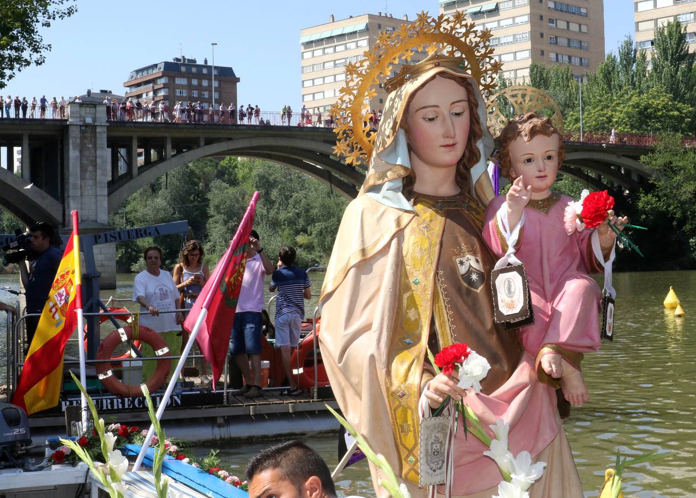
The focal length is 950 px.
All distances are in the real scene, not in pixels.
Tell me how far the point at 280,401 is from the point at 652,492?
3668 mm

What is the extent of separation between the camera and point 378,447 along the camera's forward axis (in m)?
3.45

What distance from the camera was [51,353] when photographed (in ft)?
26.0

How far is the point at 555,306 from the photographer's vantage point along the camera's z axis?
11.0ft

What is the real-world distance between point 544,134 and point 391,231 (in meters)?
0.68

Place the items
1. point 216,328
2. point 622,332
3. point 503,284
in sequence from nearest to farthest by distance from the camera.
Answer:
point 503,284, point 216,328, point 622,332

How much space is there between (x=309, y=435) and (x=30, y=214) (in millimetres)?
30885

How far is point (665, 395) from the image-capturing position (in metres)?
12.6

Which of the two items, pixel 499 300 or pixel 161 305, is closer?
pixel 499 300

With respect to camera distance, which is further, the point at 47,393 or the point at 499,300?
the point at 47,393

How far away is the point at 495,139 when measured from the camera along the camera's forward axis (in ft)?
12.7

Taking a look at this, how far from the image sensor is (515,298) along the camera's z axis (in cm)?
326

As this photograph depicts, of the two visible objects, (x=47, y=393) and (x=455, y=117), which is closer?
(x=455, y=117)

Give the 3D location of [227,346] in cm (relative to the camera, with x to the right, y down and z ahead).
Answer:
(-92, 74, 727)

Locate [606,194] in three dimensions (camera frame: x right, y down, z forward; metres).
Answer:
(0.88, -0.19, 3.26)

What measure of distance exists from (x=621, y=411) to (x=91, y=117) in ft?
92.0

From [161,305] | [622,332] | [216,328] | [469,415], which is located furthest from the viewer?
[622,332]

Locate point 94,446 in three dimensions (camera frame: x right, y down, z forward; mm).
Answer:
(-1561, 1217, 5891)

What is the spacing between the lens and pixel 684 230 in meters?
47.8

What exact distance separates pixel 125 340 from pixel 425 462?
6439mm

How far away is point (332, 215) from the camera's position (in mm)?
57750

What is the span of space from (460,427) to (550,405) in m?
0.34

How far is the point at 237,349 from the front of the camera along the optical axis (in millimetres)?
9609
